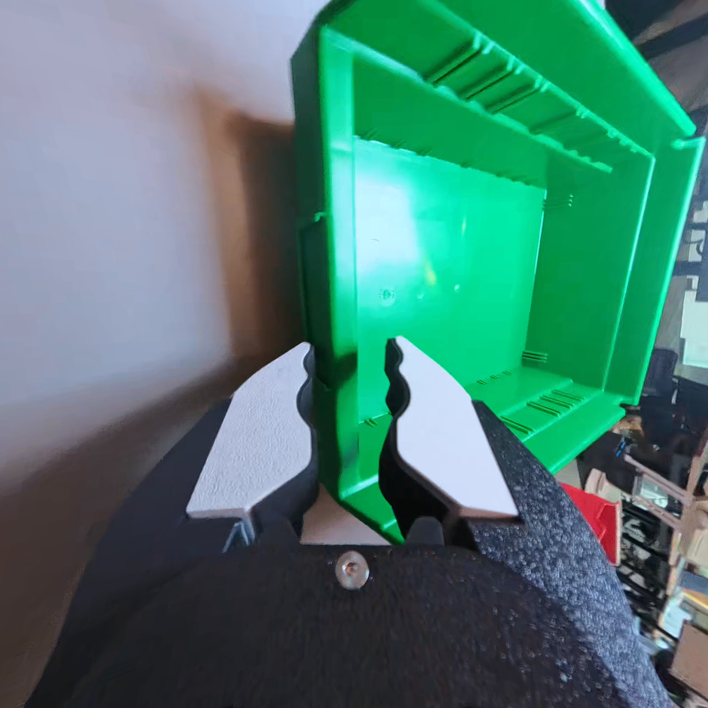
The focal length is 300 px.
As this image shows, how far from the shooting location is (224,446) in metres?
0.07

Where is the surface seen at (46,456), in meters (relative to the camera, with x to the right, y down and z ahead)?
(-0.130, 0.043, 0.126)

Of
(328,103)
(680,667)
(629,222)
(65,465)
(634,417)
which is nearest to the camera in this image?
(328,103)

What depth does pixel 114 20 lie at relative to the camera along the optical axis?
11.1cm

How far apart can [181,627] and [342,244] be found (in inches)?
4.67

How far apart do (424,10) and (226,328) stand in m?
0.15

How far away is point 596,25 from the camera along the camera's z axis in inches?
4.49

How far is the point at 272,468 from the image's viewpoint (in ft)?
0.23

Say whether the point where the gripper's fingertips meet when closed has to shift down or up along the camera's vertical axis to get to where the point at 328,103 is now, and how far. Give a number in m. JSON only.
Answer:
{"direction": "up", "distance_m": 0.083}

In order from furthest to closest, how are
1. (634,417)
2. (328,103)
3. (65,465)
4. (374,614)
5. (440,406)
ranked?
(634,417) → (65,465) → (328,103) → (440,406) → (374,614)

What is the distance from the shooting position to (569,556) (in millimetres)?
54

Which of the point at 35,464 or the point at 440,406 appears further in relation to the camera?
the point at 35,464

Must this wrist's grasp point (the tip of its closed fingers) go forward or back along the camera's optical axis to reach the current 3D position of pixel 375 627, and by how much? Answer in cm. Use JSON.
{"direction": "back", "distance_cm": 10.2}

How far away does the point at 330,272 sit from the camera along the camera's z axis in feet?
0.41

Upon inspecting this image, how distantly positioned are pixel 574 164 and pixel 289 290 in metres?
0.24

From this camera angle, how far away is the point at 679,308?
4.02m

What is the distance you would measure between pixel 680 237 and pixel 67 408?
0.42 m

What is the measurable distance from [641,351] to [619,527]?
0.24 meters

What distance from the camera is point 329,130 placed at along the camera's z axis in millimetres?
110

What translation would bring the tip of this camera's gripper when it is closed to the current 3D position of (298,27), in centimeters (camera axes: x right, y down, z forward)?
(-2.7, -15.2, 0.1)

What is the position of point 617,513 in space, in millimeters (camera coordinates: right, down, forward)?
(302, 182, 340)

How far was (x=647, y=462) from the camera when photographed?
2838mm

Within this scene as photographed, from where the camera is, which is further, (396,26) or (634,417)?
(634,417)

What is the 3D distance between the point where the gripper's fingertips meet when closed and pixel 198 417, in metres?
0.09

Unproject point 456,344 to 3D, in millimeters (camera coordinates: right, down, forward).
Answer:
(90, -9, 261)

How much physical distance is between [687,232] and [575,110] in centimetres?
227.6
